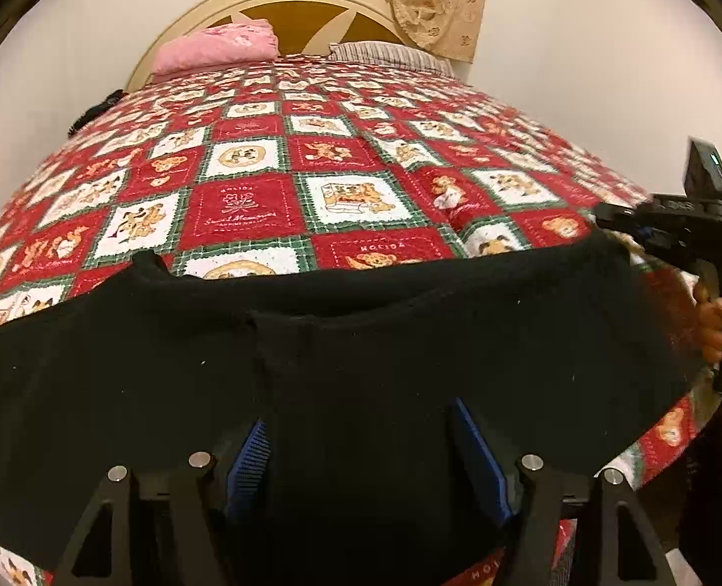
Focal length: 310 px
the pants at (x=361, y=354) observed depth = 12 cm
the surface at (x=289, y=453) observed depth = 9 cm
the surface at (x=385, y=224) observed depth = 22 cm
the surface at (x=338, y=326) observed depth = 13 cm
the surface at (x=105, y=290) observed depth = 13 cm
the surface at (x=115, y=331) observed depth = 12 cm
